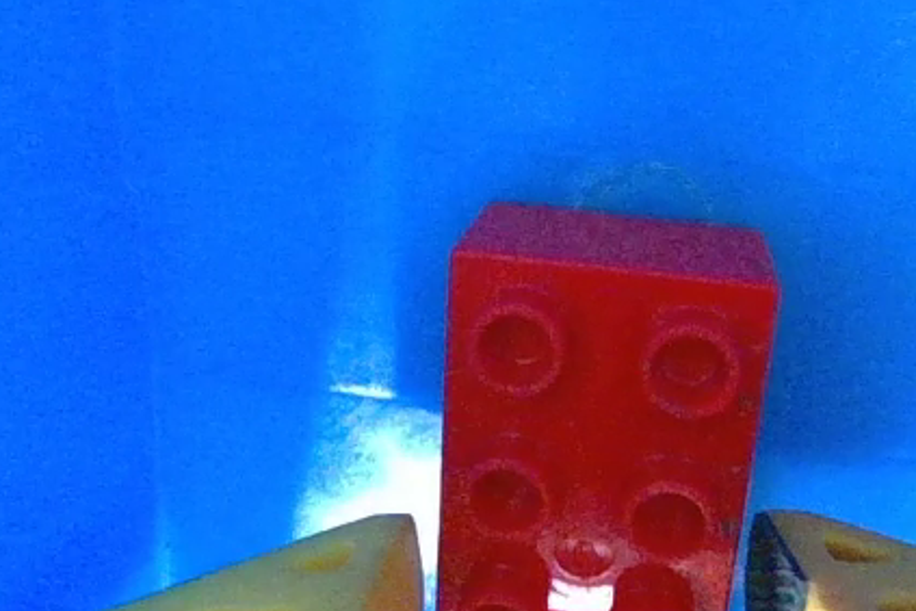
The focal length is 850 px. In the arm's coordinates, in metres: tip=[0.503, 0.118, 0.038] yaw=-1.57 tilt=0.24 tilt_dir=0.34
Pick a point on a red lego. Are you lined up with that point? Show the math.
Red lego: at (609, 339)
Going straight down, the gripper lands at: (586, 560)
Error right in the picture ≈ 0.003 m
Error up in the picture ≈ 0.029 m
Picture right, in the arm's axes = (cos(yaw), sin(yaw)) = (cos(-1.57), sin(-1.57)) = (0.001, -1.000)
Picture up, in the arm's axes = (-sin(yaw), cos(yaw)) = (1.000, 0.001)
Move = error right × picture right + error up × picture up = 0.003 × (0.001, -1.000) + 0.029 × (1.000, 0.001) = (0.029, -0.003) m
Target = tip + move = (0.503, 0.118) + (0.029, -0.003) = (0.532, 0.115) m
Length of the move = √(0.029² + (-0.003)²) = 0.029 m
Lined up (within 0.02 m)? 0.029 ≥ 0.02, so no
